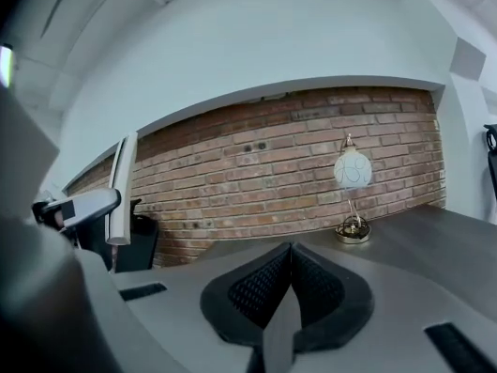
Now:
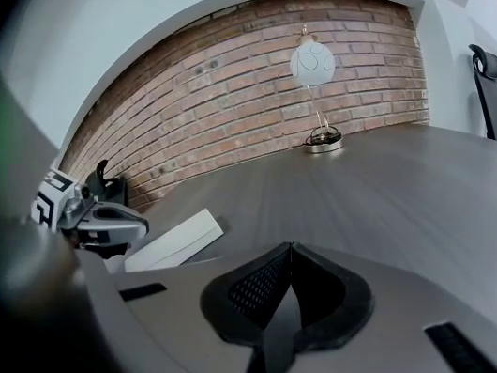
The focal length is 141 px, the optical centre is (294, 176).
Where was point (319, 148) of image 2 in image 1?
[350, 240]
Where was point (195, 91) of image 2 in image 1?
[242, 166]
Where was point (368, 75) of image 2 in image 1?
[393, 165]
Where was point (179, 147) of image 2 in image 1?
[218, 210]
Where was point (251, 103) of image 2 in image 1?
[292, 187]
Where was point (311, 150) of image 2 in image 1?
[343, 240]
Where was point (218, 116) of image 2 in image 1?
[261, 193]
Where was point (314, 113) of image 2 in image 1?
[345, 200]
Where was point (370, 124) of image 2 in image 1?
[393, 208]
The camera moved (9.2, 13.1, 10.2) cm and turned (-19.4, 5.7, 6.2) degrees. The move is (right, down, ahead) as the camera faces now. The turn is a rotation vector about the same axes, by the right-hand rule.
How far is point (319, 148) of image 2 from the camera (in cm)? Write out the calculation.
Same point in image 1: (350, 240)
Lens distortion: too large to triangulate
Depth ~ 44.8 cm
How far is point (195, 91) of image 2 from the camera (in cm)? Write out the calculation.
Same point in image 1: (242, 166)
Lens distortion: too large to triangulate
Depth ~ 47.4 cm
